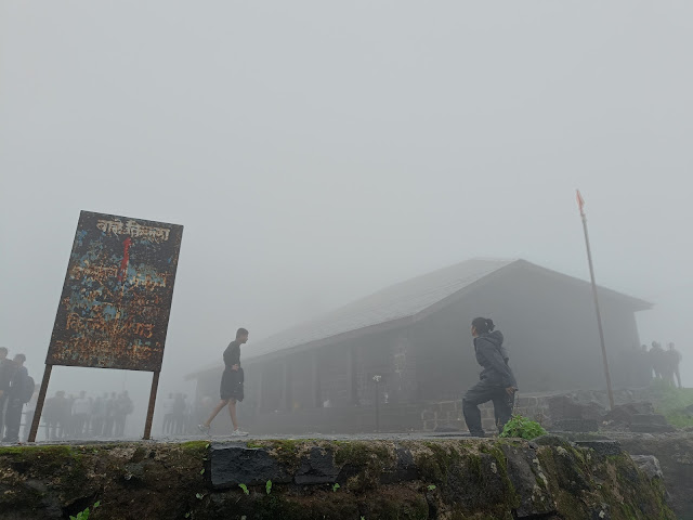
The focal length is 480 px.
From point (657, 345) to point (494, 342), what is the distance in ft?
49.8

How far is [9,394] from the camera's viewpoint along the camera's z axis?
10.2m

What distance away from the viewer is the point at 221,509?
194 centimetres

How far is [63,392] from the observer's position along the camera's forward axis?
22.1 metres

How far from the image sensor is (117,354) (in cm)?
330

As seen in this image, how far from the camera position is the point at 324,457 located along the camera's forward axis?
7.30ft

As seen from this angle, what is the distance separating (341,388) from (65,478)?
14.6 m

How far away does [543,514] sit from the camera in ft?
8.90

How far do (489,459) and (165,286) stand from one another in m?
2.48

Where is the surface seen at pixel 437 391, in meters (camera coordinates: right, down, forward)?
(2.39, 3.44, 12.45)

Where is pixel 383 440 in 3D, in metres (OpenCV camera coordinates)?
(0.20, 0.98, 2.58)

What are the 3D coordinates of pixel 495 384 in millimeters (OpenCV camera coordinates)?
(1781, 1483, 5691)

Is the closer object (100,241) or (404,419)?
(100,241)

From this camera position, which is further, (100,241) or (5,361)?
(5,361)

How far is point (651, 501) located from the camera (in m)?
3.33

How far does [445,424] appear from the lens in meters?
10.4

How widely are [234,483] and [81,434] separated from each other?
104 feet

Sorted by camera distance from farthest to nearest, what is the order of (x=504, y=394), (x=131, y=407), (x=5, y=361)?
(x=131, y=407) > (x=5, y=361) > (x=504, y=394)

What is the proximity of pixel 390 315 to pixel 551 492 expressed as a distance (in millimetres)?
9391

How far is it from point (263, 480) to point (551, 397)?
8.54m

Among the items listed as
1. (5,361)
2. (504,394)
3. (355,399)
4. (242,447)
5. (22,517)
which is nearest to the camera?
(22,517)

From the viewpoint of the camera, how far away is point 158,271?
11.5 ft

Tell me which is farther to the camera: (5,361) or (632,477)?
(5,361)
